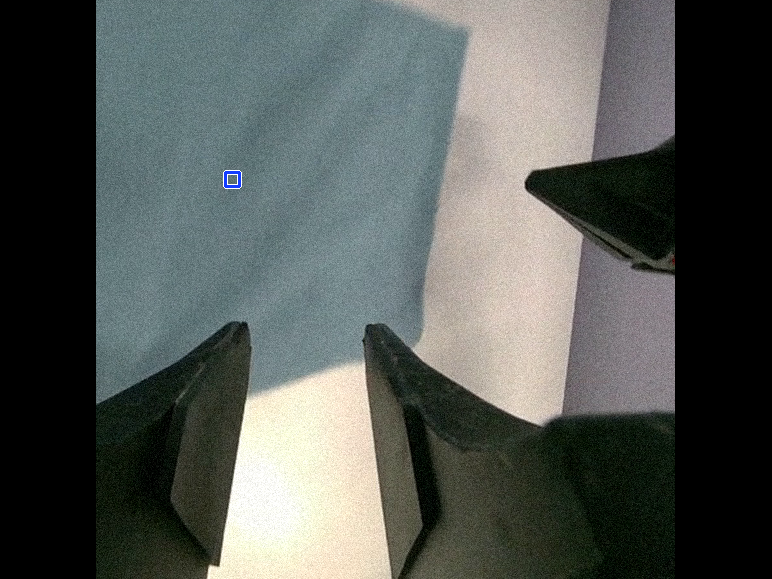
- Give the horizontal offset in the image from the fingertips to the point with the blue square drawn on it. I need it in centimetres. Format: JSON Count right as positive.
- {"right_cm": -3.9}
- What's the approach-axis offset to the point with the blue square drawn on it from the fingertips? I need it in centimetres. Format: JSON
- {"estimate_cm": 10.9}
